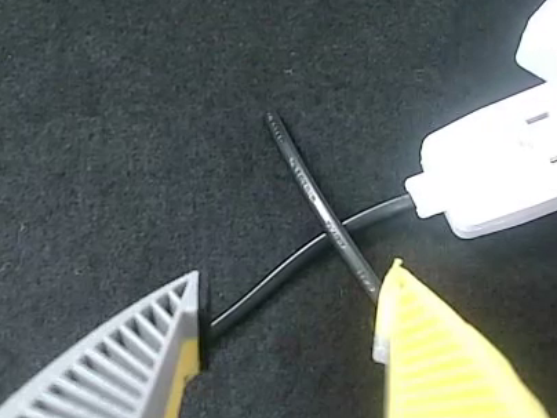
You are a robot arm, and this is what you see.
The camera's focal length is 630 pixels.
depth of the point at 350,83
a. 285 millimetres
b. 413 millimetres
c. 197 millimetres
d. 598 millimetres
c. 197 millimetres
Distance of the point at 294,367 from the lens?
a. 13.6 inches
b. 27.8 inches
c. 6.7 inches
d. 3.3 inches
c. 6.7 inches
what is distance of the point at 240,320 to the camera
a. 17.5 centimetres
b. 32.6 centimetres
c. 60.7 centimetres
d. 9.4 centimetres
a. 17.5 centimetres
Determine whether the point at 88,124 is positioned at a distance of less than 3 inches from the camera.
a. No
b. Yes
a. No
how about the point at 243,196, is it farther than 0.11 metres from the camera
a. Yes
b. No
a. Yes
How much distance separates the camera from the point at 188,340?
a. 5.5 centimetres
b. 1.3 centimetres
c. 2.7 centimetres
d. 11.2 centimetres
d. 11.2 centimetres
